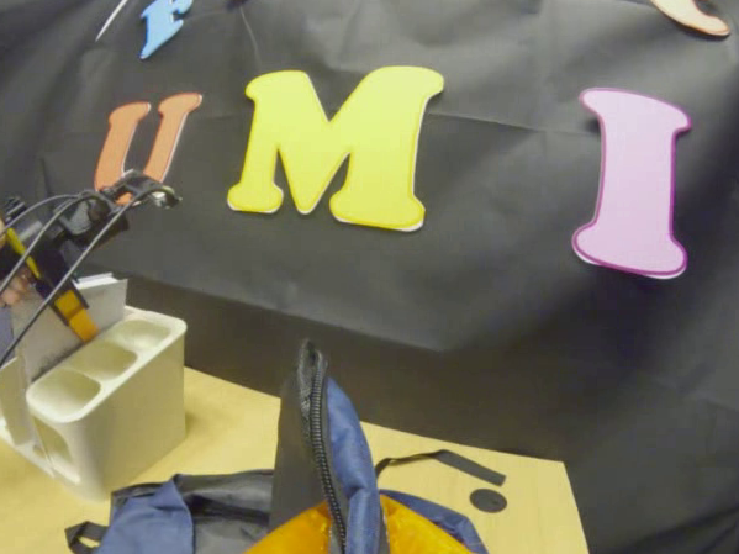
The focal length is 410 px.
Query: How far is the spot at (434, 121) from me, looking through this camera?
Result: 56.8 cm
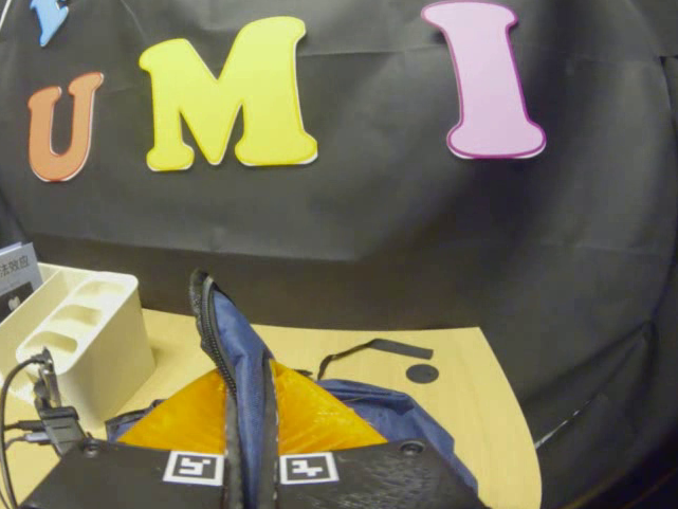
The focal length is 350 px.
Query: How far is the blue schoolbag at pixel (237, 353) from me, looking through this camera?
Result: 13.1 cm
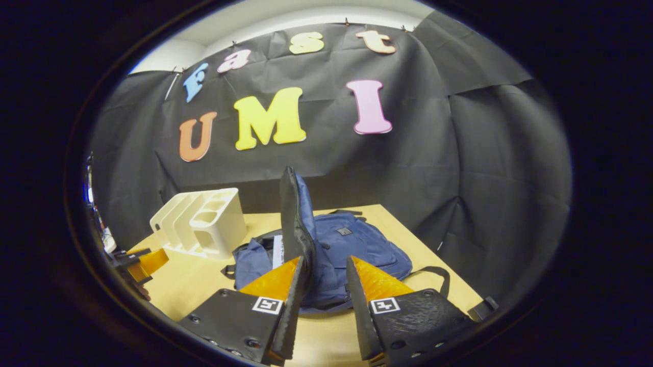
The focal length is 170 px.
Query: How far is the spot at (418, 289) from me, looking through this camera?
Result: 25.6 cm
